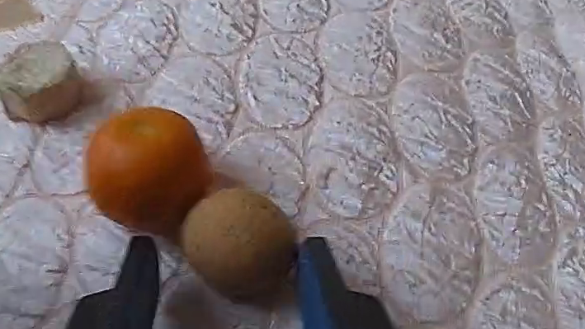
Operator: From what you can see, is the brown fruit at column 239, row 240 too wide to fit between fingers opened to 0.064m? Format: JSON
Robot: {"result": false}
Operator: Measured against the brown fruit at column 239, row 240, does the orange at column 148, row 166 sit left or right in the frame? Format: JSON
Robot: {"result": "left"}
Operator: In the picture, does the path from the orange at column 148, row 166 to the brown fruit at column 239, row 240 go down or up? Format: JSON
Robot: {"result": "down"}
